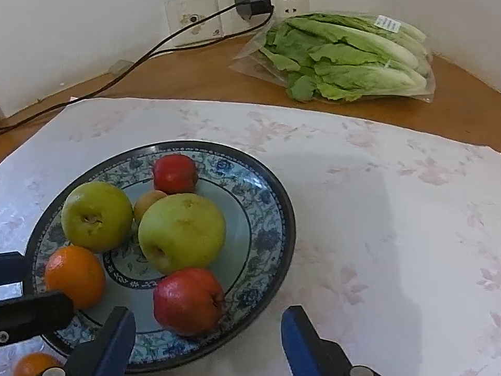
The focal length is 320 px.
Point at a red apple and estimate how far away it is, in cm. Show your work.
Location: (187, 299)
Endpoints: (152, 301), (222, 301)
Size in the image = 222 - 152 = 70 px
True size ≈ 3.2 cm
Distance = focal length × true size / size in the image = 320 × 3.2 / 70 = 14.6 cm
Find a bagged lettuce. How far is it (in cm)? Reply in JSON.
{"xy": [326, 56], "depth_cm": 27.9}
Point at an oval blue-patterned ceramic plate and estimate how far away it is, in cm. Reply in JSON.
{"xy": [251, 267], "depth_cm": 17.4}
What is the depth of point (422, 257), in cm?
16.3
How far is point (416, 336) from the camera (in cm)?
13.5
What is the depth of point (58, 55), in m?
0.427
